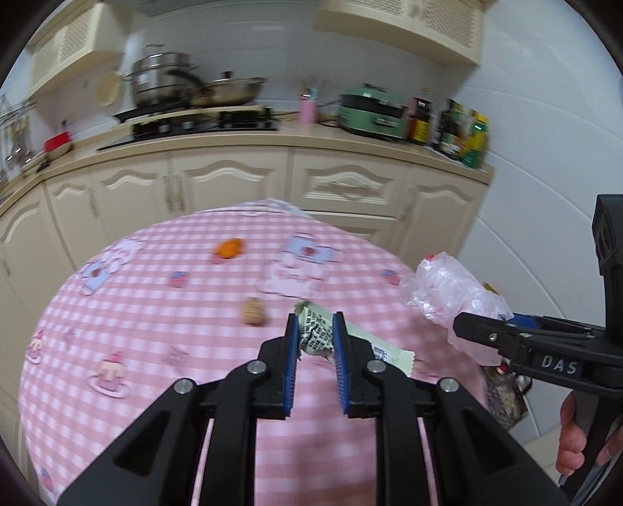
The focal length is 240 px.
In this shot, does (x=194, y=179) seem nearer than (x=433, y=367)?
No

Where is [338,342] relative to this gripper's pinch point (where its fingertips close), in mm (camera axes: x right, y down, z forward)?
(11, -1, -34)

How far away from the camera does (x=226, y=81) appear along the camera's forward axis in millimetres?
640

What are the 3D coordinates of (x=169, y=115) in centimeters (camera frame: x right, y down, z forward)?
(-52.6, -52.8, 63.9)

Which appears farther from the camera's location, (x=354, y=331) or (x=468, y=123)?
(x=468, y=123)

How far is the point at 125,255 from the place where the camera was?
0.927ft

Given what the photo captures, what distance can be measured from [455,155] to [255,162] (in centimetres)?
79.2

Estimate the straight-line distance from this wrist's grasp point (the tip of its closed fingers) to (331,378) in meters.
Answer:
0.096

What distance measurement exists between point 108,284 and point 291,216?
316 millimetres

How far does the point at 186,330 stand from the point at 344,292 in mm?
182

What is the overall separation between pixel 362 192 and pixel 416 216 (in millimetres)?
252

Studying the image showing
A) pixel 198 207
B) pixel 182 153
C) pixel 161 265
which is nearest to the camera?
pixel 161 265

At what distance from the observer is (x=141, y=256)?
0.288 m

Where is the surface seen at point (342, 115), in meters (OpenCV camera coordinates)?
(0.120, -0.596, 0.849)

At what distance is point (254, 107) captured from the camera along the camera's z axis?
2.264 feet

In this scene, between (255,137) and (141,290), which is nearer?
(141,290)

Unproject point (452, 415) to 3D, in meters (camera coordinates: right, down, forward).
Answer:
(0.039, 0.043, 0.048)

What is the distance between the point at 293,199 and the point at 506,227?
0.831m

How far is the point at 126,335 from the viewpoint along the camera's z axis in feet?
0.617

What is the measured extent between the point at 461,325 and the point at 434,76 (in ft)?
4.843

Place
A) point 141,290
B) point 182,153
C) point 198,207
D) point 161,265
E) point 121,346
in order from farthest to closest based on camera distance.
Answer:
point 198,207, point 182,153, point 161,265, point 141,290, point 121,346

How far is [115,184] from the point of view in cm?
63.5

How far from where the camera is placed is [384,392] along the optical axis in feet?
0.206

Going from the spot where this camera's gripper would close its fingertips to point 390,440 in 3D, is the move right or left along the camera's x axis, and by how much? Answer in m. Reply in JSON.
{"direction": "right", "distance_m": 0.019}

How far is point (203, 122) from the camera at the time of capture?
0.772 metres

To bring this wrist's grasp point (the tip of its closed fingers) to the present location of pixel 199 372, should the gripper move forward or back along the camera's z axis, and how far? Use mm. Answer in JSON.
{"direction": "forward", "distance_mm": 50}

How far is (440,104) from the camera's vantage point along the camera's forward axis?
1.021 m
